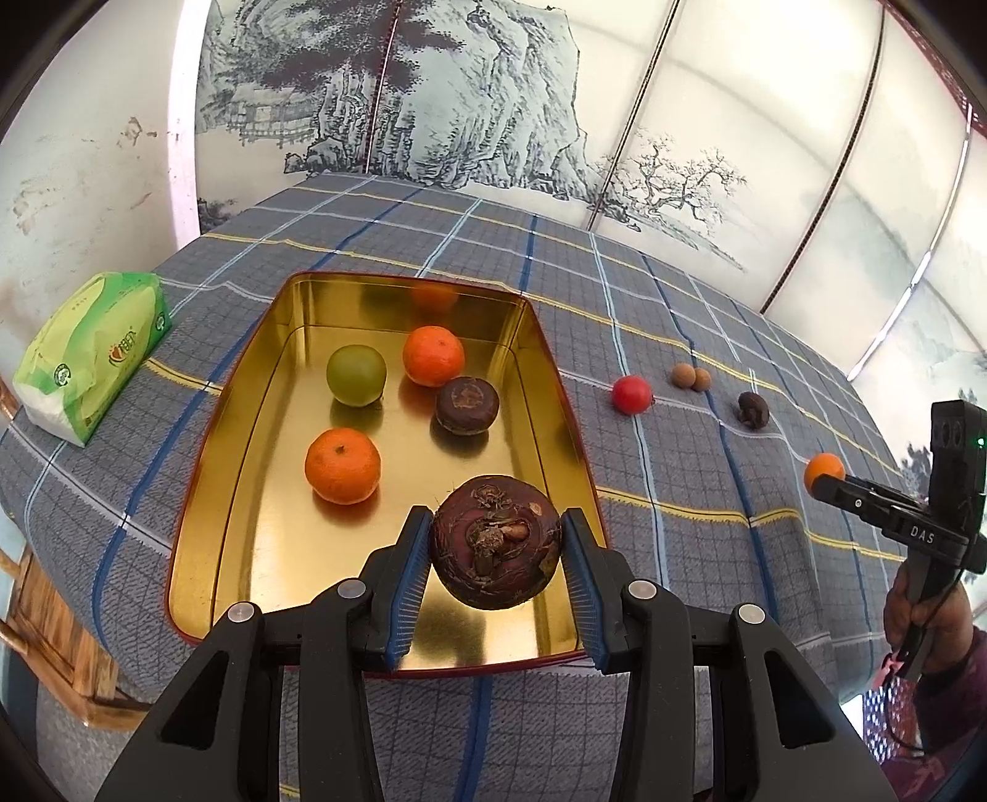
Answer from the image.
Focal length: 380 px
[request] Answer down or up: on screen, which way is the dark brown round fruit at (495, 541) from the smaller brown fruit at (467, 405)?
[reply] down
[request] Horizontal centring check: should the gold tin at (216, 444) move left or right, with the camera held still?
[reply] right
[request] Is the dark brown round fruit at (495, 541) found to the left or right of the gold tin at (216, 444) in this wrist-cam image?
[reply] right
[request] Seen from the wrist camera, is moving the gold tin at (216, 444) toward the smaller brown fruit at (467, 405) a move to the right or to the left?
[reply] right
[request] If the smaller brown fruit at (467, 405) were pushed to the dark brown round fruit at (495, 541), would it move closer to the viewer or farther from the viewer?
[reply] closer
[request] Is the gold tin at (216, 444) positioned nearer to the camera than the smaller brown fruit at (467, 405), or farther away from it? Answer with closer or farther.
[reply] closer
